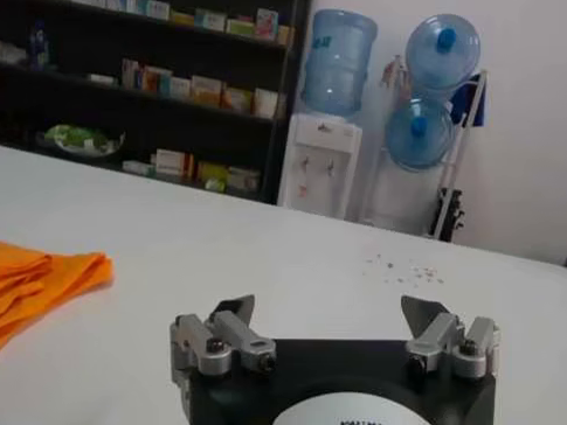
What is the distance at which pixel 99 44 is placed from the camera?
1.970 meters

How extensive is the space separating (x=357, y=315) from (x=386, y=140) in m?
1.262

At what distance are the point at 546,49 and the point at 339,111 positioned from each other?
101.0 cm

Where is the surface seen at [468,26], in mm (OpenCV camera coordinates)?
(672, -677, 1338)

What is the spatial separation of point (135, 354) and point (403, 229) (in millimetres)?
1850

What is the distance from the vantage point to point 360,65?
1.544m

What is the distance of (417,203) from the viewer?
1.940m

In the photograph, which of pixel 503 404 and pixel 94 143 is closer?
pixel 503 404

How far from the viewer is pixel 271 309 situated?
0.386 metres

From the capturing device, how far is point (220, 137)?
78.52 inches

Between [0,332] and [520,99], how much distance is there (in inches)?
81.12

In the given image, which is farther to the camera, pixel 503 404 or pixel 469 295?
pixel 469 295

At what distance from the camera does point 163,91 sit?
1903 mm

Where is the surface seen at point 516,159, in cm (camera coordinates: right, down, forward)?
(115.9, -26.5, 181.7)

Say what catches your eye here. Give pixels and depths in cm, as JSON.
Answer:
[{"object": "shirt", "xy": [1, 294], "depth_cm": 31.9}]

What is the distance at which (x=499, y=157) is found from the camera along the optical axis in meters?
1.827

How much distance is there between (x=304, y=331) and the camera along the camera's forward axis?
14.24 inches
